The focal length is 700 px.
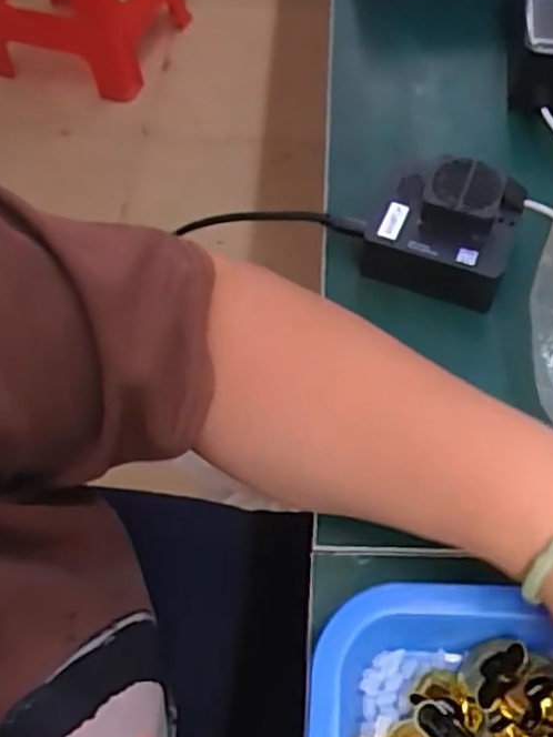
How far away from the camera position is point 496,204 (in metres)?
0.36

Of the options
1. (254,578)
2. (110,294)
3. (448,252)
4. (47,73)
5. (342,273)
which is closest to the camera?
(110,294)

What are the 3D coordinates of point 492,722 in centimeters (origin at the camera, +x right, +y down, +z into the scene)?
(8.3, 13.5, 27.4)

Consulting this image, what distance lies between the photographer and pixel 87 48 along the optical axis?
1513 millimetres

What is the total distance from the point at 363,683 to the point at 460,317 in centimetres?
19.5

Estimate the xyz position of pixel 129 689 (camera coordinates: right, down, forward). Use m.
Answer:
(-0.060, 0.133, 0.311)

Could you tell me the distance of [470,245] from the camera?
366mm

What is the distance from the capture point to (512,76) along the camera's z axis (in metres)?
0.45

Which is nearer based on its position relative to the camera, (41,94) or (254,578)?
(254,578)

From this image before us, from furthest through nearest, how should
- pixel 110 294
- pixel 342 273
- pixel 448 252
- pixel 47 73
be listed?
pixel 47 73 > pixel 342 273 > pixel 448 252 > pixel 110 294

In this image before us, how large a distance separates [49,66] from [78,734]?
158.4 centimetres

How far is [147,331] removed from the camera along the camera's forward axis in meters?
0.28

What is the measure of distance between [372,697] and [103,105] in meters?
1.54

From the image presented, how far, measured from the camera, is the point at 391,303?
1.324ft

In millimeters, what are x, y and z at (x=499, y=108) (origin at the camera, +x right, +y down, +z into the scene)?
(154, -180, 465)

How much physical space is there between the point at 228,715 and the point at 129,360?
43.0 cm

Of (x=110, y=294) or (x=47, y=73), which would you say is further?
(x=47, y=73)

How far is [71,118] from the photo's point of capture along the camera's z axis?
162.3cm

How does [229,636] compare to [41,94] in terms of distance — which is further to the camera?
[41,94]

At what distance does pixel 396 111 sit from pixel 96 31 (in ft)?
4.06

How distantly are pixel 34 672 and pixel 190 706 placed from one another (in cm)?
36.7

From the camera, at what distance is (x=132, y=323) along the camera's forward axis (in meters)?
0.28

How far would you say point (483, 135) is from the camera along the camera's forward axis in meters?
0.47
